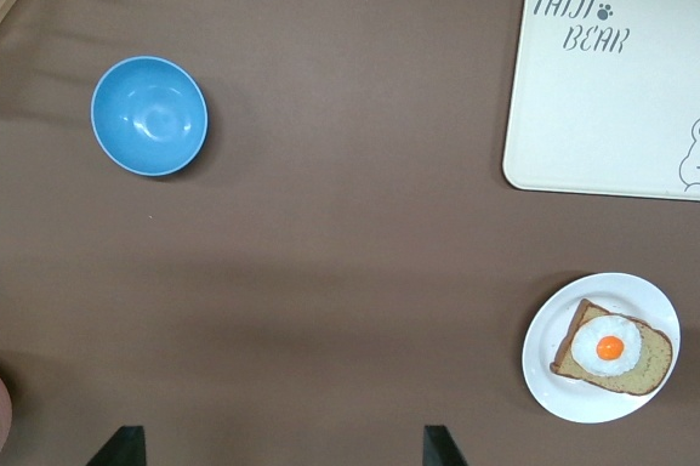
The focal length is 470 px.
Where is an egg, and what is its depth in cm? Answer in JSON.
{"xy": [607, 344], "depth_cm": 61.7}
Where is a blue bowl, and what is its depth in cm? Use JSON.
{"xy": [148, 107], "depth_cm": 57.6}
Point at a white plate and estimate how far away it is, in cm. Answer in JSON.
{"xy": [576, 401], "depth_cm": 67.2}
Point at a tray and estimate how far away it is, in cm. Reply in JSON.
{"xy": [604, 118], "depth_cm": 61.1}
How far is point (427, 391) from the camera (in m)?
0.69
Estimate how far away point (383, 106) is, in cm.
60.1
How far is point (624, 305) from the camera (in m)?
0.65
